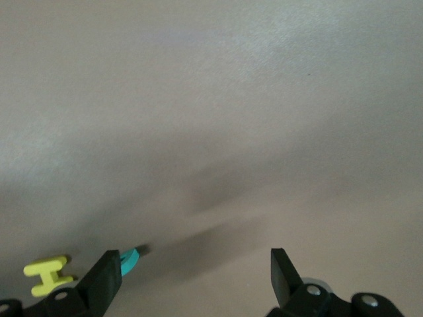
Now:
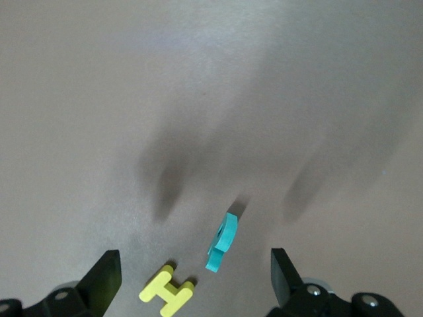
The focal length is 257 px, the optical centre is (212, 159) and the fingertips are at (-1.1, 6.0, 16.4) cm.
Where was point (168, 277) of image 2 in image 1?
[58, 267]
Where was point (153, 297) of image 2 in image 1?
[35, 275]
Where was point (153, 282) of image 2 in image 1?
[43, 265]
